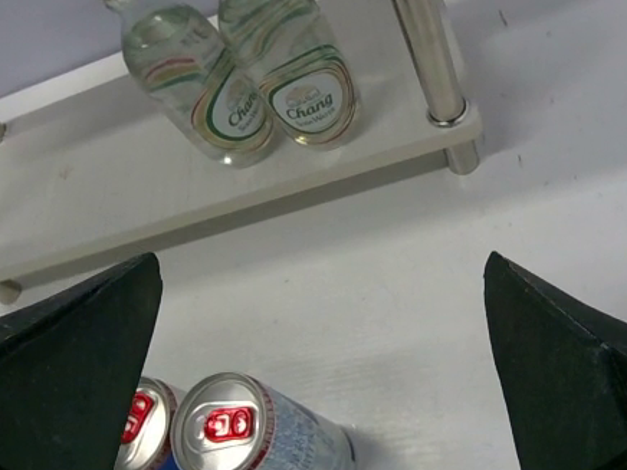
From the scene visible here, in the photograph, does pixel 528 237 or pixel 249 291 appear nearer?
pixel 528 237

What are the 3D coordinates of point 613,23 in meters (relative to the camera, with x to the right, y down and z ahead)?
(0.251, -0.177, 0.449)

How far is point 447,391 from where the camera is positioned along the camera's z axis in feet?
1.215

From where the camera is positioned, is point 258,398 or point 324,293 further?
point 324,293

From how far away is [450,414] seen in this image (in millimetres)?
363

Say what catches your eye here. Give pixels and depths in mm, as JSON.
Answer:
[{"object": "cans", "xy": [243, 436], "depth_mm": 268}]

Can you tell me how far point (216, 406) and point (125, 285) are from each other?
16.8 cm

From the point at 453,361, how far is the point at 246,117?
0.728 ft

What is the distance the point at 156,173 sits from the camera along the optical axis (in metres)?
0.482

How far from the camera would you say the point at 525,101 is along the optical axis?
0.448 m

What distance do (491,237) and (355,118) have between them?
13.1 cm

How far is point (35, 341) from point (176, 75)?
29.7cm

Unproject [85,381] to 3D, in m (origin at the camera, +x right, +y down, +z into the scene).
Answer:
(-0.044, 0.028, 0.112)

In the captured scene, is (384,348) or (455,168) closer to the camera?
(384,348)

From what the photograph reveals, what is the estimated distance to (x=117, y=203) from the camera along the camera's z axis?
484 millimetres

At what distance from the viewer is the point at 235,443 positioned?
0.881 ft

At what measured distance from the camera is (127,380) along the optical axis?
132 millimetres

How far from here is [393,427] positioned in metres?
0.374
